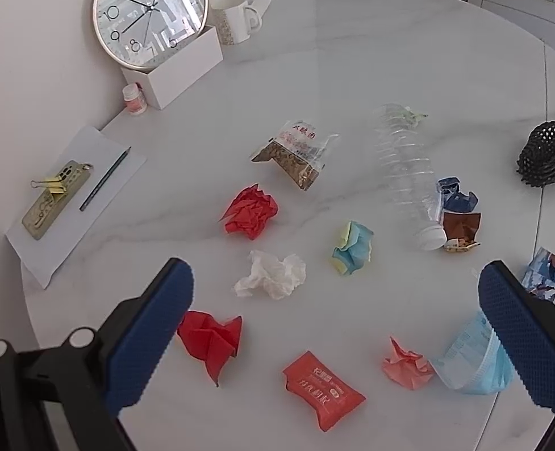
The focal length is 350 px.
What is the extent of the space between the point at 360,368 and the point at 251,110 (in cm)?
44.9

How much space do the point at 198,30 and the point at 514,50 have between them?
727 millimetres

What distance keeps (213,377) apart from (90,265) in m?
0.255

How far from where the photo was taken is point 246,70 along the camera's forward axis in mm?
661

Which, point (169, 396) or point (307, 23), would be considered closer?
point (169, 396)

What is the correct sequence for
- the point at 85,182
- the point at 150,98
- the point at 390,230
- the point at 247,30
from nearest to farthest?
the point at 390,230 < the point at 85,182 < the point at 150,98 < the point at 247,30

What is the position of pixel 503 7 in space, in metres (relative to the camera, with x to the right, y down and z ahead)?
(1.354, -1.308, 1.491)

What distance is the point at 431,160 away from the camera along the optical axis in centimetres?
47.2

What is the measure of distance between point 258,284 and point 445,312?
215mm

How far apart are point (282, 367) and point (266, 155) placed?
0.276 meters

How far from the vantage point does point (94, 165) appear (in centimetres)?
57.1

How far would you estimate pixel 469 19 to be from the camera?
0.690 meters

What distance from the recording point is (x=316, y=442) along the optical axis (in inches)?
12.29

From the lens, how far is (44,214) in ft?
1.697

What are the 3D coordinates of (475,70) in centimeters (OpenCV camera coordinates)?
(39.4, -30.5, 57.1)

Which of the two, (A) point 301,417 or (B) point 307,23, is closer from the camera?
(A) point 301,417

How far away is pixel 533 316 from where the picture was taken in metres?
0.072

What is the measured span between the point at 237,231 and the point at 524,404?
41.1cm

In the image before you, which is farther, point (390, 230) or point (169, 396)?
point (390, 230)

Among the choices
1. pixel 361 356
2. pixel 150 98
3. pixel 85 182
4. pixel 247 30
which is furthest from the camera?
pixel 247 30

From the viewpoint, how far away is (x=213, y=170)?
52.6cm

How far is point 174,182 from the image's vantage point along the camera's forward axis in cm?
52.5

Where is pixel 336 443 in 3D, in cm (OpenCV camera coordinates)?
(4.9, 22.8, 30.8)
